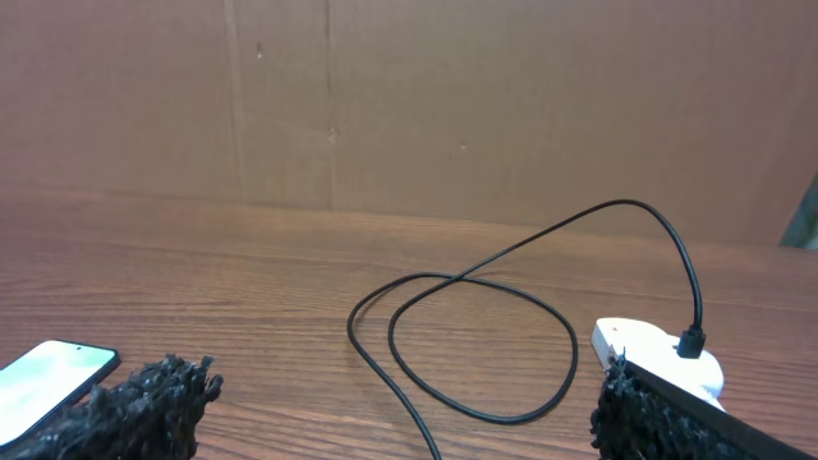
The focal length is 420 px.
1. Tell me whether the white adapter block is left or right of the end effector.
right
2. Given the gripper's current pointing direction, how far ahead of the fingertips is the white adapter block? I need it in mm.
162 millimeters
